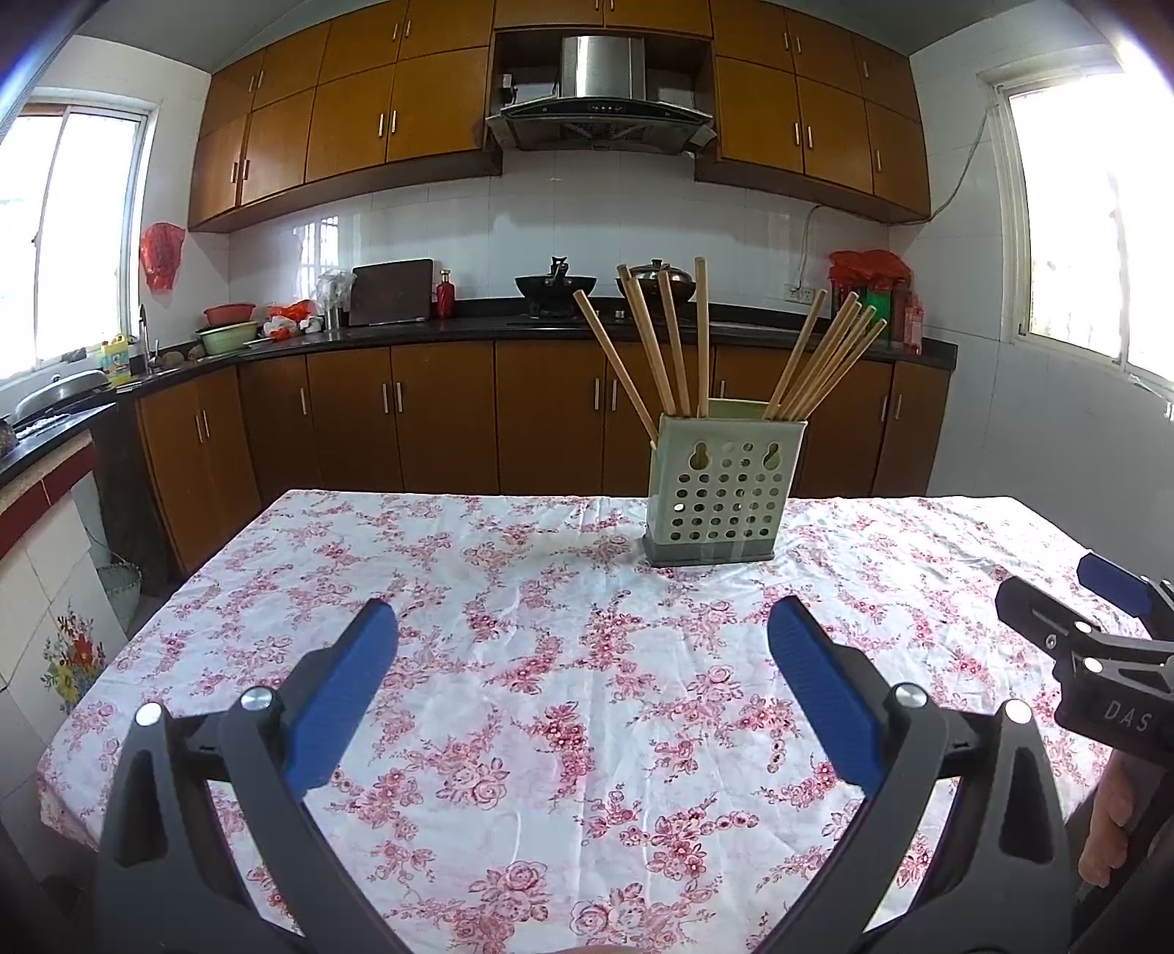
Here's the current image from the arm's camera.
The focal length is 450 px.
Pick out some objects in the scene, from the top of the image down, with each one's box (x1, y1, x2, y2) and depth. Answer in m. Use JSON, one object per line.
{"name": "wooden chopstick", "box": [617, 265, 677, 417], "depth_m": 0.279}
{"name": "wooden cabinet", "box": [495, 341, 606, 495], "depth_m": 1.452}
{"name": "wooden cabinet", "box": [391, 342, 498, 494], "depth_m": 1.443}
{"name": "wooden cabinet", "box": [306, 348, 404, 492], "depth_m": 1.481}
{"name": "wooden cabinet", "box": [239, 356, 321, 506], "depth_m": 1.420}
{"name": "wooden cabinet", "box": [873, 362, 949, 497], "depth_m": 1.460}
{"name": "floral tablecloth", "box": [39, 492, 1140, 954], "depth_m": 0.222}

